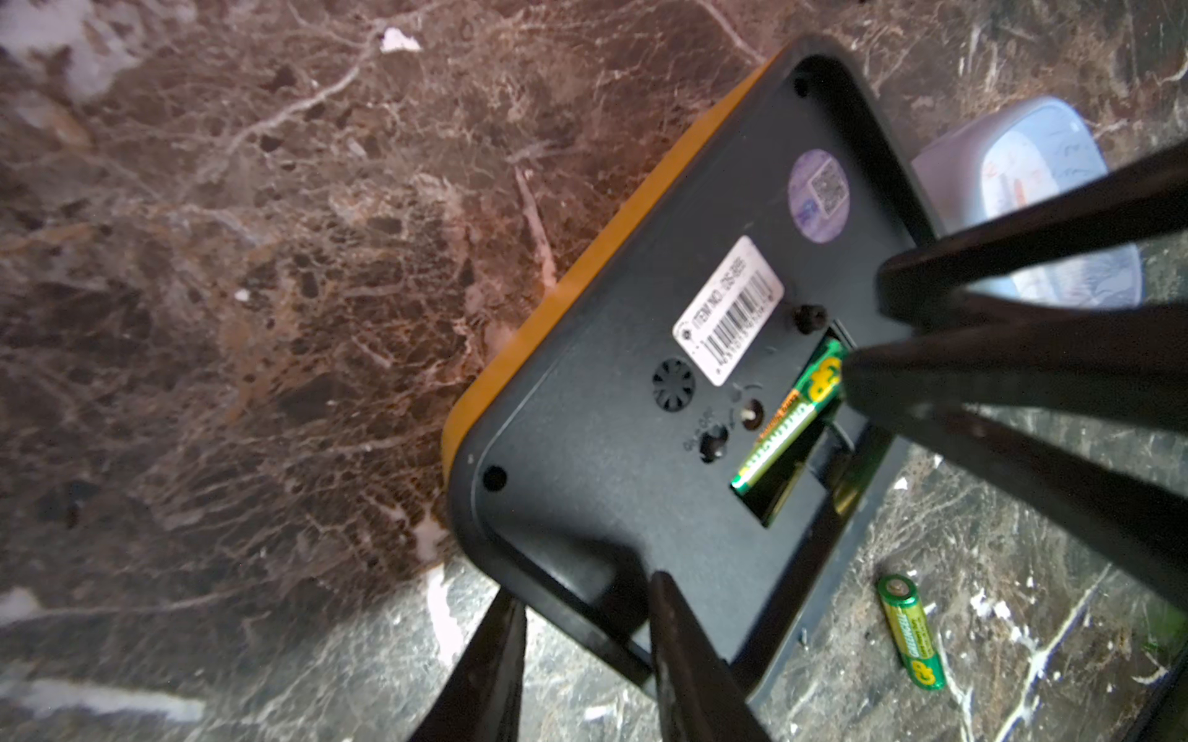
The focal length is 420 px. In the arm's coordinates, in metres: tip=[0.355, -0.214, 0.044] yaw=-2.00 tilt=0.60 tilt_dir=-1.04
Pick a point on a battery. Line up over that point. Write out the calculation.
Battery: at (897, 588)
Going straight down, the gripper lands at: (583, 595)
Gap right in the image ~ 0.152 m
Gap up in the image ~ -0.039 m
Image right, in the arm's axes = (cos(yaw), sin(yaw)) = (cos(-2.00), sin(-2.00)) = (-0.416, -0.909)
Image up, in the arm's axes = (-sin(yaw), cos(yaw)) = (0.909, -0.416)
Move = gap right * image right + gap up * image up = 0.152 * (-0.416, -0.909) + (-0.039) * (0.909, -0.416) = (-0.099, -0.122) m
Goal = tip + move = (0.355, -0.214) + (-0.099, -0.122) = (0.256, -0.336) m
Length of the move = sqrt((-0.099)**2 + (-0.122)**2) = 0.157 m
Already lined up (within 0.02 m)? 0.157 >= 0.02, so no
